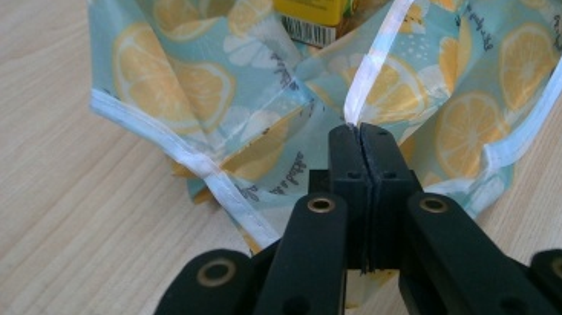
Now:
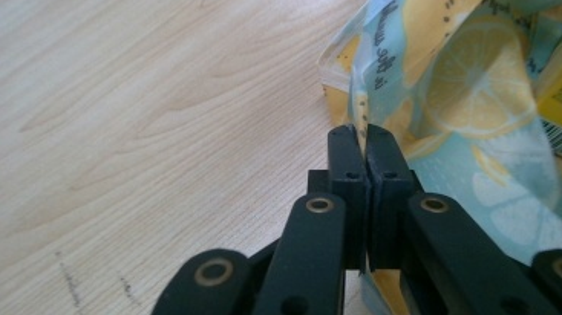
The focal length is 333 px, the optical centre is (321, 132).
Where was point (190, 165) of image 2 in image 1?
[31, 95]
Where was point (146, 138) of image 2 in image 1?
out of view
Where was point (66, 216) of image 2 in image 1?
out of view
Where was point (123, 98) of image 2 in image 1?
out of view
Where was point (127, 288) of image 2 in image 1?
out of view
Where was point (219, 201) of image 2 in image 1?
[58, 115]
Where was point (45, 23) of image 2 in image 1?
out of view
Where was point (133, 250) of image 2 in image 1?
out of view
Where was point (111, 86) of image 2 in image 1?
out of view
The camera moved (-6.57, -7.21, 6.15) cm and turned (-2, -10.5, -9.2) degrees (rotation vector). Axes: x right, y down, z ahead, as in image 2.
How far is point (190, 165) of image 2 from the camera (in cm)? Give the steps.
In image 1: (31, 95)
Lens distortion: small
Corrected for the turn = (31, 95) rotated by (2, 10.5, 9.2) degrees = (132, 52)
Disparity in y = 52 - 165 = -113 px
Pixels from centre = 52 - 132 = -80 px
Depth = (focal length · move down - pixels from centre · move ahead) / disparity = (333 · (-7.21) - (-80) · 6.15) / (-113) = (-2400.93 - (-492)) / (-113) = -1908.93 / (-113) = 16.9 cm
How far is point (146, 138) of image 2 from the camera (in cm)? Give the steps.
In image 1: out of view, so can't triangulate
Depth ≈ 17.6 cm
